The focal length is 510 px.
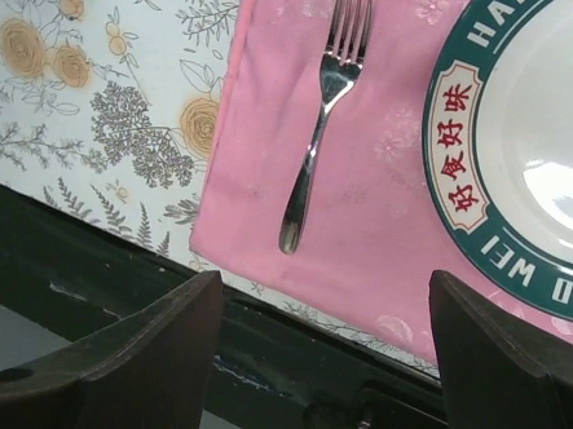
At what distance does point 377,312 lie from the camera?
1.046ft

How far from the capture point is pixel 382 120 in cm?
27.6

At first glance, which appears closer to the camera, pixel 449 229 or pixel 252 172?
pixel 449 229

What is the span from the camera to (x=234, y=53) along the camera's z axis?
0.294 metres

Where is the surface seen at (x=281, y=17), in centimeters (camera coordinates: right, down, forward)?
(-0.2, -10.4, 26.9)

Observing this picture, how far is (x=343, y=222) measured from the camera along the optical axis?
31.1cm

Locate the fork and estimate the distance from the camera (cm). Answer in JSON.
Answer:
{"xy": [326, 94], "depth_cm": 28.3}

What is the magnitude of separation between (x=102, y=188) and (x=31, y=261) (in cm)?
12.0

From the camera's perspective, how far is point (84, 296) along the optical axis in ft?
1.427

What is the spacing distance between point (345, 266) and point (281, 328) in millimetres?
83

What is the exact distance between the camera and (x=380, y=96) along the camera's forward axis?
0.890 ft

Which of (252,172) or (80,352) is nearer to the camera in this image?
(80,352)

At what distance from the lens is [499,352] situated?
85 mm

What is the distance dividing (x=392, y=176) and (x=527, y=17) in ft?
0.346

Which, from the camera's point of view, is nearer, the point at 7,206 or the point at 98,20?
the point at 98,20

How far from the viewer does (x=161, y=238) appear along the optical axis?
0.377 m

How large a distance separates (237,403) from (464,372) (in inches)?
13.32

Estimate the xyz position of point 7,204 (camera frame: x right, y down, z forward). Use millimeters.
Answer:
(-227, -8, 431)
